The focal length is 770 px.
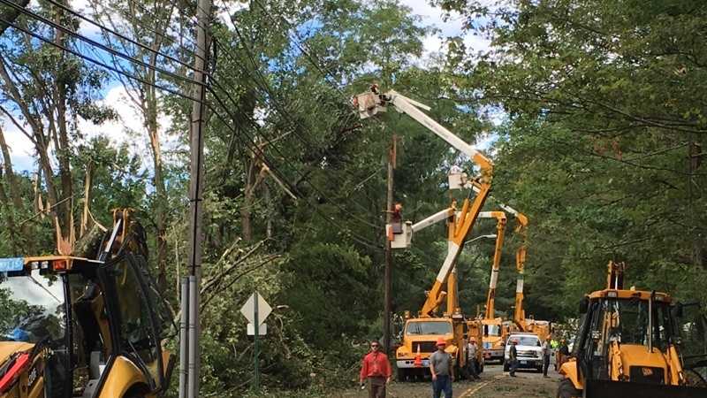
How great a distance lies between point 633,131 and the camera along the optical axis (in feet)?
45.0

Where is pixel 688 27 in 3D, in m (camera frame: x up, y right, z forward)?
(2.37, 4.65, 10.70)

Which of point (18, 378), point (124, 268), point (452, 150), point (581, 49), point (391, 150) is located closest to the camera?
point (18, 378)

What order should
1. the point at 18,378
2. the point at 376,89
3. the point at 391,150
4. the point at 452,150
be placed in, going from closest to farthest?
the point at 18,378, the point at 376,89, the point at 391,150, the point at 452,150

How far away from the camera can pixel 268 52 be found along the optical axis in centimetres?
2628

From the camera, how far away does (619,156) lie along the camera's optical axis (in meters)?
16.7

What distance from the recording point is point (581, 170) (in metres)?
15.7

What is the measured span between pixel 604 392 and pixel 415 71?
21.8 feet

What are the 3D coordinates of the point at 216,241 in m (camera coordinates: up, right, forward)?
(-1.39, -4.53, 25.58)

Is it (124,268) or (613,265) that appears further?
(613,265)

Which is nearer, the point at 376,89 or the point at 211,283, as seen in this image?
the point at 211,283

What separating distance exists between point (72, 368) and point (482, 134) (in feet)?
33.6

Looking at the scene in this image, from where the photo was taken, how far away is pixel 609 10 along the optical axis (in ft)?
41.7

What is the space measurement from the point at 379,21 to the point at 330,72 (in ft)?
21.6

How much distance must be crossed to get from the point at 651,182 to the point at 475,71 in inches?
257

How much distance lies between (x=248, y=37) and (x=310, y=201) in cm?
729

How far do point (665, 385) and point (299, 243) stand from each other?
67.0 ft

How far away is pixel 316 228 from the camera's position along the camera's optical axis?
3172 centimetres

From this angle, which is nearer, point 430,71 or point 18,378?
point 18,378

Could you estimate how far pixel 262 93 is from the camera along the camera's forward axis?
26422mm

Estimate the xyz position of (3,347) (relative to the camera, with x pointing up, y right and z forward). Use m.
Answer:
(-1.44, -3.41, 7.52)

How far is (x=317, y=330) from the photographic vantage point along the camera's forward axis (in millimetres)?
31844

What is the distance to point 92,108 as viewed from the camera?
24297 mm
